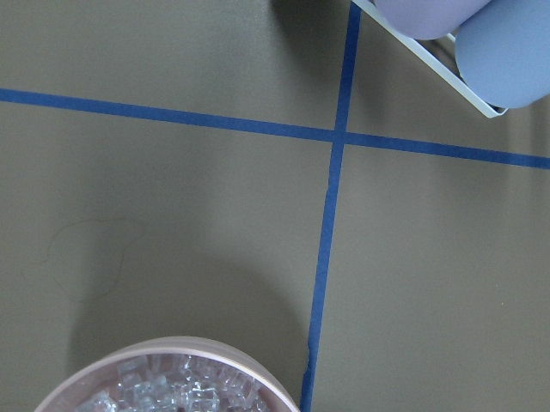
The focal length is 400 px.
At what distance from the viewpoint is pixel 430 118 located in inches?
13.42

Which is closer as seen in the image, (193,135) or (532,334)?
(193,135)

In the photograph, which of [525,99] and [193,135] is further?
[193,135]

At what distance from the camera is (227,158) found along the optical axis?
13.10 inches

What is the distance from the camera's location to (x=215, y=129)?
331 millimetres

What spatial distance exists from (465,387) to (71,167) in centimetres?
39.0

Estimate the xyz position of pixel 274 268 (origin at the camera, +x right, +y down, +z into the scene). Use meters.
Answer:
(-0.001, 0.054, 0.340)

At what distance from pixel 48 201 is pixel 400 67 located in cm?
31.4

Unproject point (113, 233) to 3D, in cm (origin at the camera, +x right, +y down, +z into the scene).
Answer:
(-13.5, 2.4, 33.0)

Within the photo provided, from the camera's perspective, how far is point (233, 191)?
1.097 ft

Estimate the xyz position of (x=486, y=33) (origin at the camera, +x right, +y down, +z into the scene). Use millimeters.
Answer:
(133, -109, 250)

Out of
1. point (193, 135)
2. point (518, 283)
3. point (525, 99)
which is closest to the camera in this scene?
point (525, 99)

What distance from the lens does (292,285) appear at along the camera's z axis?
0.341 m

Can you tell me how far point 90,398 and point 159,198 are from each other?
15.8cm

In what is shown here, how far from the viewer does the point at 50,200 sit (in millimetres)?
326

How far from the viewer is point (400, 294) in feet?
1.140

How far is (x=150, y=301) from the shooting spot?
33.5 centimetres

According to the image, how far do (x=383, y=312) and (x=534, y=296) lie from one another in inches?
5.42

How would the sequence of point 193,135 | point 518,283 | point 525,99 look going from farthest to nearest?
point 518,283 → point 193,135 → point 525,99

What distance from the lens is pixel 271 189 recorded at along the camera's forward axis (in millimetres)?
336

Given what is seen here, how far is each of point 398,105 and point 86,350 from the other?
13.21 inches

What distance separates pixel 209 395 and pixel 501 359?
0.259 meters

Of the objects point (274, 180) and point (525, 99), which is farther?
point (274, 180)
